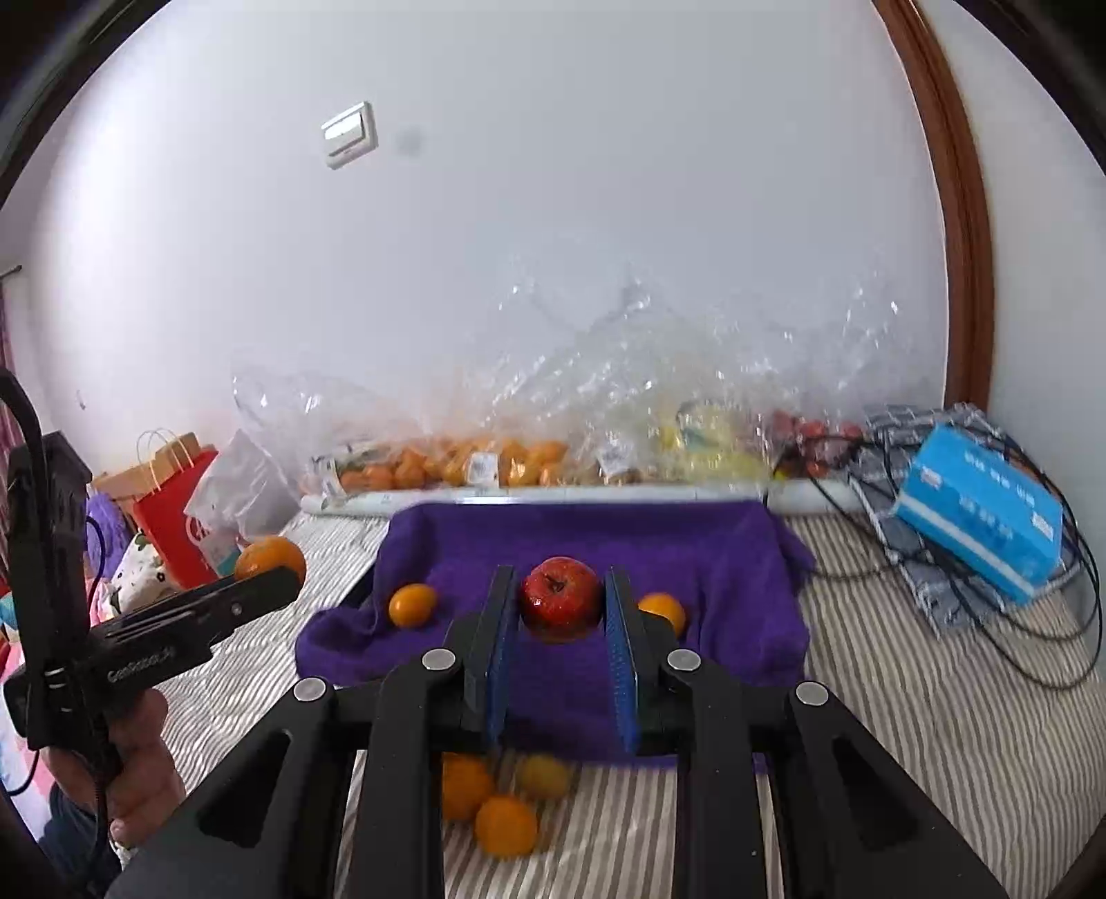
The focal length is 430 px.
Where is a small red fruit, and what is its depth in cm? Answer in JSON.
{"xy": [562, 591], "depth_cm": 10.7}
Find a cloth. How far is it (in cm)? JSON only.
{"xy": [735, 566], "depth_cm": 29.1}
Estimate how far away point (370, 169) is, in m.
0.431
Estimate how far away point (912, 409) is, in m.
0.425
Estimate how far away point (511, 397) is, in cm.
48.8
